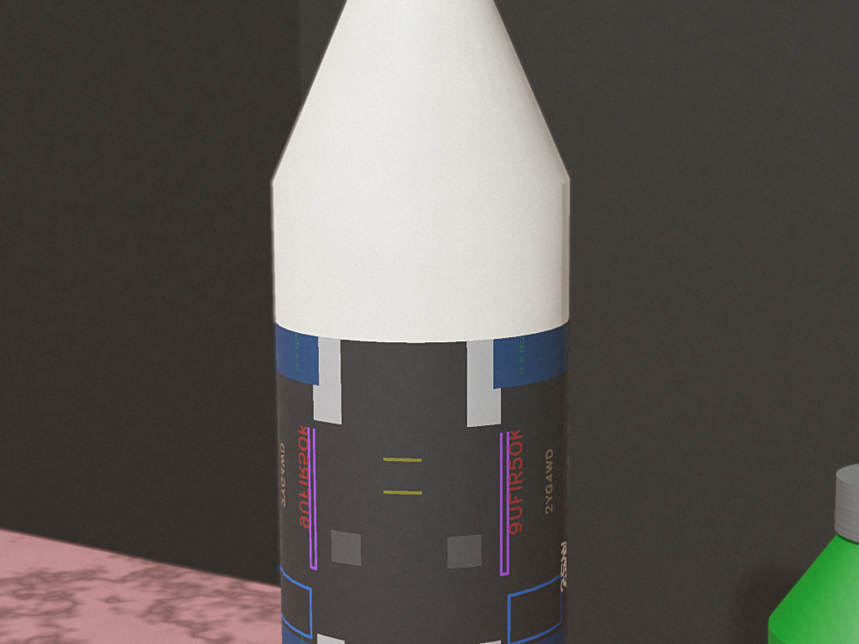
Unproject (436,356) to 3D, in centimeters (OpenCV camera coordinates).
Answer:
(0.2, 0.8, 45.1)

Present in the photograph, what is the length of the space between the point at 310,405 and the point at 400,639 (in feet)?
0.20

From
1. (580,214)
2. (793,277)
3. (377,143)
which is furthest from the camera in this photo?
(580,214)

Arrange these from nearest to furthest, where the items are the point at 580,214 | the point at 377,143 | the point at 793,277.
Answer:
1. the point at 377,143
2. the point at 793,277
3. the point at 580,214

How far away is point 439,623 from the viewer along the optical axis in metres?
0.46

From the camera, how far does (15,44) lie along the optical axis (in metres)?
3.27

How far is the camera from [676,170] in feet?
3.16

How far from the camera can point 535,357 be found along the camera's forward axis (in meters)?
0.46

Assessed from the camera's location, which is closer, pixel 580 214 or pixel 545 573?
pixel 545 573

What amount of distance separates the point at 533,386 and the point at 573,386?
55.4cm

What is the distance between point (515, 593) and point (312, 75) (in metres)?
0.66

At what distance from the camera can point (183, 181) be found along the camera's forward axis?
125.73 inches

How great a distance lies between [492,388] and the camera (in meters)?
0.46

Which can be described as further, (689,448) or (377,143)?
(689,448)

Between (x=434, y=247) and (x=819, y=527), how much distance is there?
0.55m

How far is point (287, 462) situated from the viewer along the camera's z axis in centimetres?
47.8

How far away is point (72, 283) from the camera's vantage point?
3301 mm

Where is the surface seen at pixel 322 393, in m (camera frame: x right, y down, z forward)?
(-0.026, 0.018, 0.461)

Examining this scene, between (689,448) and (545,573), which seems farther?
(689,448)

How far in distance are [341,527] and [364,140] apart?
9.5 centimetres

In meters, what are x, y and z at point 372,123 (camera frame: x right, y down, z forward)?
(-0.014, -0.048, 0.451)

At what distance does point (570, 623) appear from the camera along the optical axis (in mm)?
1037

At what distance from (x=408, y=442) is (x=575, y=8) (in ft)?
1.87
